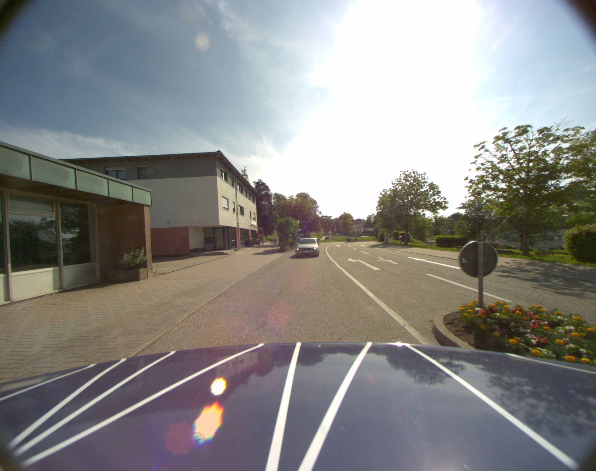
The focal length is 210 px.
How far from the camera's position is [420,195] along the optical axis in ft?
95.6

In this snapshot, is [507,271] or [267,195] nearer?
[507,271]

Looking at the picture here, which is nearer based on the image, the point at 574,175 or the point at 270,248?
the point at 574,175

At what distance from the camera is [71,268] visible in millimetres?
7572

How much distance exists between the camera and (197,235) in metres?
20.7

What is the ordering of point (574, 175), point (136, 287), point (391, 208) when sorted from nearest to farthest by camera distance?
1. point (136, 287)
2. point (574, 175)
3. point (391, 208)

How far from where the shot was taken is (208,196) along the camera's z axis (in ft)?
62.2

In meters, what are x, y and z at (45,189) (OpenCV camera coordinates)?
(-5.93, -1.12, 4.89)

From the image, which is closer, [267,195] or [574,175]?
[574,175]

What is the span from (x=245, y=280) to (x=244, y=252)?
47.7ft

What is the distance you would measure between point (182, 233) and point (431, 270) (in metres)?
19.2

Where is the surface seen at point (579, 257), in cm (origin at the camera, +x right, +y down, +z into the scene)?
(1357, 95, 1013)

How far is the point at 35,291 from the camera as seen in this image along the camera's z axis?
5623 mm

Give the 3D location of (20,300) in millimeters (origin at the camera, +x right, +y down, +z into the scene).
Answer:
(-7083, 1576, 5320)

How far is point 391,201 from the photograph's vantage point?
3158 centimetres

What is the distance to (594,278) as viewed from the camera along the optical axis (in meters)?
6.75

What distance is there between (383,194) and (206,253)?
26.4 meters

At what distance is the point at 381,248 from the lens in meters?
24.0

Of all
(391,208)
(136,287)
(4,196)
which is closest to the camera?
(4,196)

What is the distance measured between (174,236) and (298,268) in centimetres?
1403

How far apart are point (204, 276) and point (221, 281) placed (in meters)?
1.54

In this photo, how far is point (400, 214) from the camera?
99.8 feet

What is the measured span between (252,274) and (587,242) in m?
15.7
